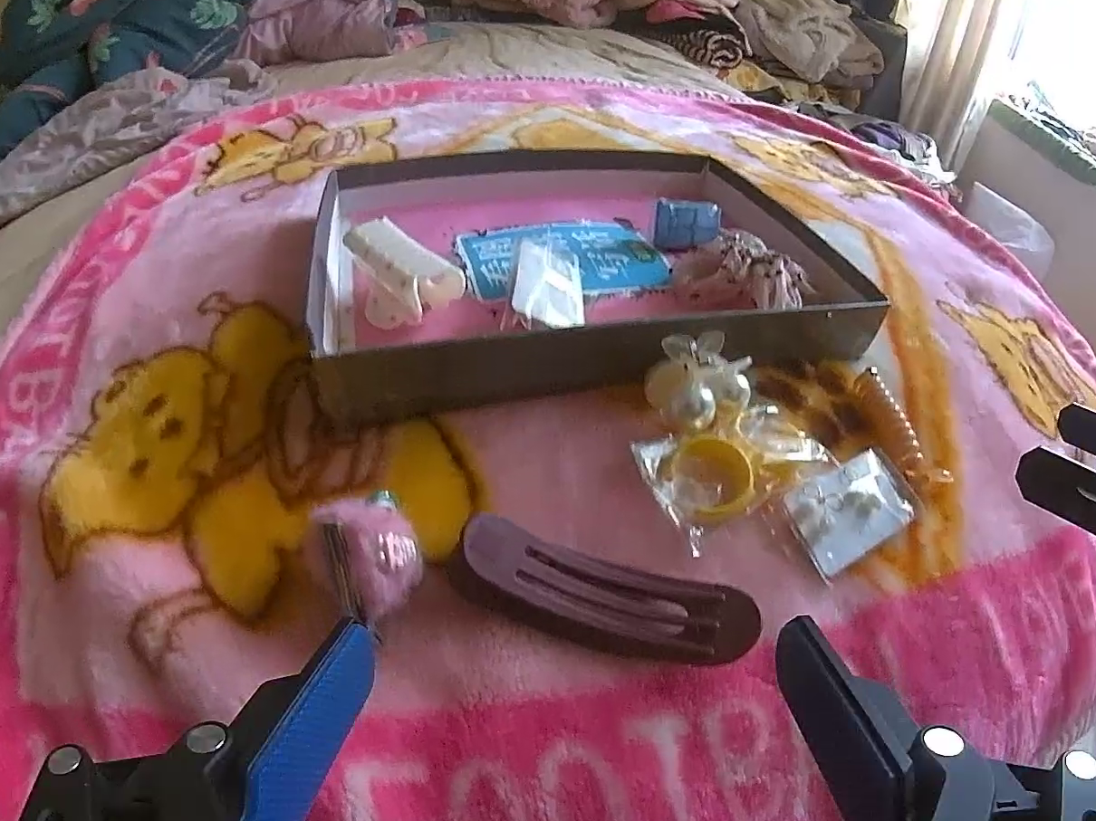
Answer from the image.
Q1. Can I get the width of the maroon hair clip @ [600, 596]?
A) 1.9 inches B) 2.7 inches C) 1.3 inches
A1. C

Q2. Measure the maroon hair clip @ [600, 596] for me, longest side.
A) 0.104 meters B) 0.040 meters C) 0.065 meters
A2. A

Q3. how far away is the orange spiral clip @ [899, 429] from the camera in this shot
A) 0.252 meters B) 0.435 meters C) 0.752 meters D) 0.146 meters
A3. A

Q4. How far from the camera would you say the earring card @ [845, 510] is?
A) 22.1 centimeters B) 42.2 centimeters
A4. A

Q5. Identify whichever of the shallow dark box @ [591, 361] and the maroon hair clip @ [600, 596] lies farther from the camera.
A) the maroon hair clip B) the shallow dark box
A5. B

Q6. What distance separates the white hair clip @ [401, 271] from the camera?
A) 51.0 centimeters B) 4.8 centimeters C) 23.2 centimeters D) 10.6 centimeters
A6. C

